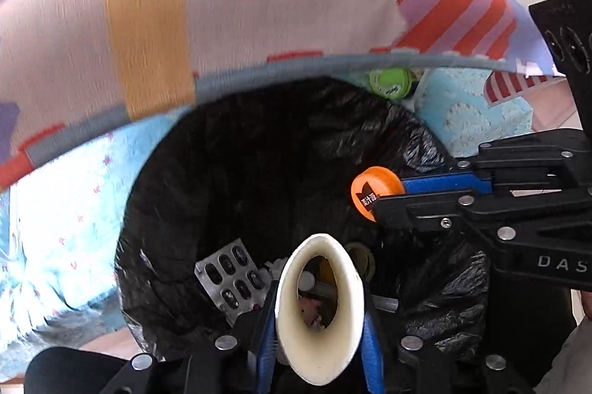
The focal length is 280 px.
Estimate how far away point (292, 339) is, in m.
0.10
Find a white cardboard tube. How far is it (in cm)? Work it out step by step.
Pixel: (319, 356)
Edge pixels: (275, 305), (363, 314)
Apparent size = sqrt((363 - 275)^2 + (314 - 305)^2) = 88 px
True size: about 3.1 cm
Distance = focal length * true size / apparent size = 280 * 3.1 / 88 = 9.9 cm
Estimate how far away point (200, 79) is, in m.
0.09
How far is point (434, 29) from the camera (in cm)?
12.6
